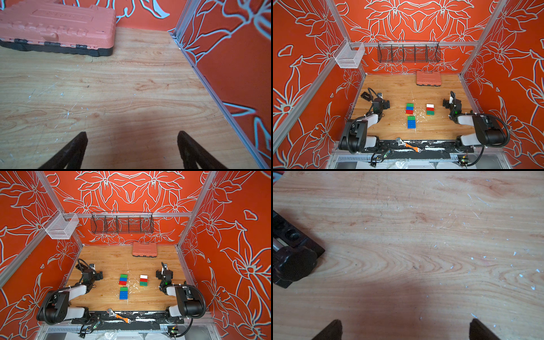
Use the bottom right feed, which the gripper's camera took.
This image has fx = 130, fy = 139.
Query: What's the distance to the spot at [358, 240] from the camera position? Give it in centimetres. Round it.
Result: 19 centimetres
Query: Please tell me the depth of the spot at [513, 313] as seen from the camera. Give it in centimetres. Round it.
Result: 15 centimetres
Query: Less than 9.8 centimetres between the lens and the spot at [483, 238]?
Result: no
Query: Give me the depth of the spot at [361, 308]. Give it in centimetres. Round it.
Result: 15 centimetres
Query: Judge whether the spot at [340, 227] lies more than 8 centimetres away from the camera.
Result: yes
